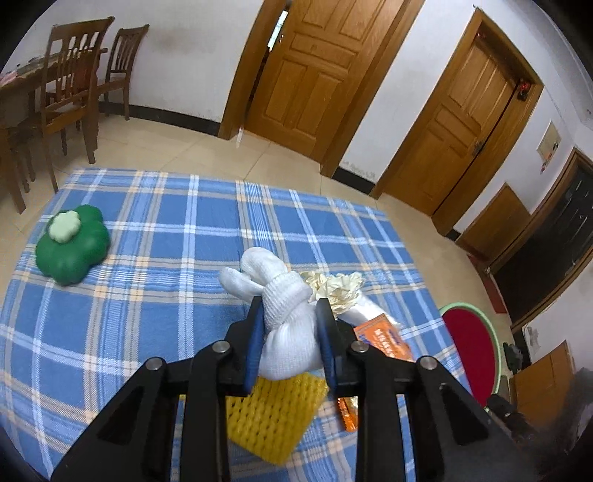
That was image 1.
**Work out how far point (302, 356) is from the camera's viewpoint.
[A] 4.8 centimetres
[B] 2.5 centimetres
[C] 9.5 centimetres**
C

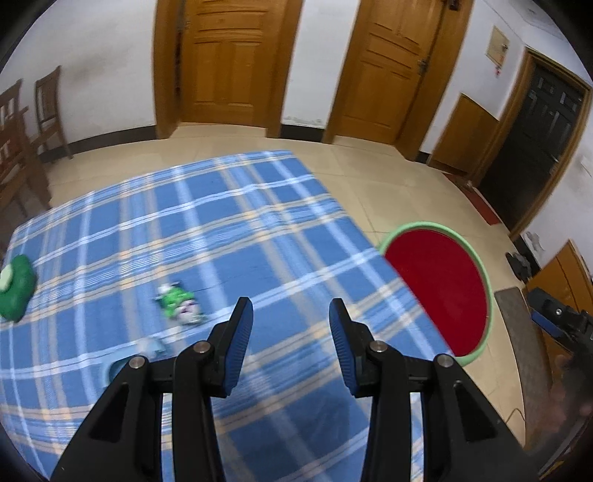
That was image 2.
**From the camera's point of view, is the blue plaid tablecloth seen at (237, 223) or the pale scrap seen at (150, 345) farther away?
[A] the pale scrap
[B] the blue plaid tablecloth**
B

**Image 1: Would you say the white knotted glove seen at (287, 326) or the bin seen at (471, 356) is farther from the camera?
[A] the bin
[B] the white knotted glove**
A

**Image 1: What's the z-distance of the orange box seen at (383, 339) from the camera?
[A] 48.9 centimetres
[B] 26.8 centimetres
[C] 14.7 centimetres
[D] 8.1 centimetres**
C

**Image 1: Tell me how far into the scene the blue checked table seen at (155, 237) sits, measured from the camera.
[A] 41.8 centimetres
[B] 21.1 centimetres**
B

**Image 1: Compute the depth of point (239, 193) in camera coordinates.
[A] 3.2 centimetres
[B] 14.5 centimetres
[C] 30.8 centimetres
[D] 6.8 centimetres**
C

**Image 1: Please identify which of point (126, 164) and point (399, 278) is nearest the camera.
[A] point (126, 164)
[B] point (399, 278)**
B

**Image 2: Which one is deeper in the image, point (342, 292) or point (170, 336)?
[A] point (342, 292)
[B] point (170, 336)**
A

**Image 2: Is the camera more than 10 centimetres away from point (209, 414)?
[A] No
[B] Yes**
A

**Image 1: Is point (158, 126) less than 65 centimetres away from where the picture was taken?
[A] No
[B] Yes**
A

